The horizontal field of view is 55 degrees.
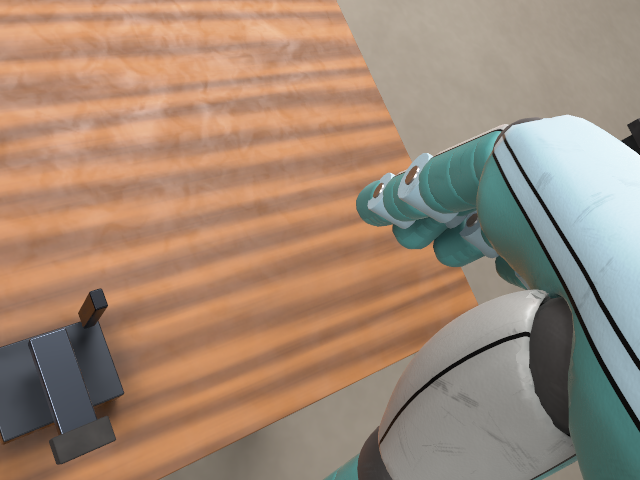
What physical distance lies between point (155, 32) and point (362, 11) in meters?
1.635

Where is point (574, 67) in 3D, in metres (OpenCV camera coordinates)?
(1.214, -0.823, 2.910)

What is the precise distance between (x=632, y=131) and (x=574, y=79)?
1.152m

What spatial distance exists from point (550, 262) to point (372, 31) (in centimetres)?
238.3

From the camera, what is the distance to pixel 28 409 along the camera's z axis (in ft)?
1.979

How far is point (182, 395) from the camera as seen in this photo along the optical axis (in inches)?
28.39

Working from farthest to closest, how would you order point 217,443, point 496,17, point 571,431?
point 496,17
point 217,443
point 571,431

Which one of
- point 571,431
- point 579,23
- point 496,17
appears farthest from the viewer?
point 579,23

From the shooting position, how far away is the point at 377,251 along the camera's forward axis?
92.8 cm

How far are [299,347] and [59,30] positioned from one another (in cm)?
52.8

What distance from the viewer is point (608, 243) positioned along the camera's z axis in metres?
0.092

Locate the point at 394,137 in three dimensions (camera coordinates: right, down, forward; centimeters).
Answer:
(12.5, -17.2, 102.6)

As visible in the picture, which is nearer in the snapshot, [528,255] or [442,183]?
[528,255]

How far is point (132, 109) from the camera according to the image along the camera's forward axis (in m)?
0.818

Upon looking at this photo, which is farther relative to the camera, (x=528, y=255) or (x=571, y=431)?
(x=528, y=255)

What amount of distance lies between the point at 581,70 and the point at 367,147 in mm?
2364

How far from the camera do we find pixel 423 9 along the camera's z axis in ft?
8.296

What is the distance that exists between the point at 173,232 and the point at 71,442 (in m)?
0.302

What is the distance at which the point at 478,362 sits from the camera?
9.7 cm

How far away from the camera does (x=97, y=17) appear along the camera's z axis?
842mm

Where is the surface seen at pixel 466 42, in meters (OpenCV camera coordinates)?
(0.622, -0.838, 2.587)

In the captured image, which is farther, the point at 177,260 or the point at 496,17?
the point at 496,17

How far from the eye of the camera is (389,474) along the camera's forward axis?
0.116 meters
